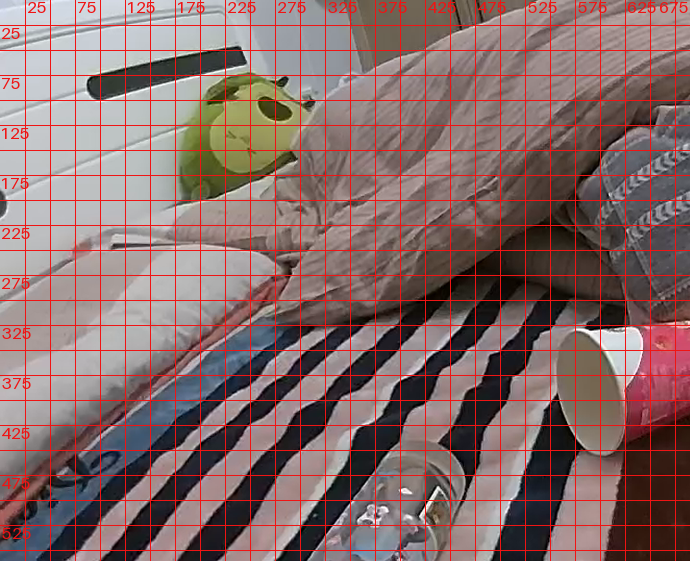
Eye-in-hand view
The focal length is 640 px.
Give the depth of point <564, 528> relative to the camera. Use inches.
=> Estimated at 12.8 inches.
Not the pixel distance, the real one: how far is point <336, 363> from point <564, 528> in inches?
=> Roughly 13.2 inches.
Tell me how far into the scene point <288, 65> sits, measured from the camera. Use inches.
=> Roughly 76.7 inches from the viewpoint.
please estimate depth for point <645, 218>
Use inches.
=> Around 18.8 inches.
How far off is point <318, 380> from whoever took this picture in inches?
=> 23.7 inches or so.
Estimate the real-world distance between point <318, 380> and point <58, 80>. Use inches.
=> Around 34.5 inches.
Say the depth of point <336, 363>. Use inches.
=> Estimated at 24.8 inches.
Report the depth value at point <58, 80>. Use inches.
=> The camera is 43.6 inches from point <58, 80>.
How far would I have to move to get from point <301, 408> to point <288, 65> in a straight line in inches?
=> Around 63.7 inches, point to point.
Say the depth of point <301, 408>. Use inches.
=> Depth: 21.5 inches.
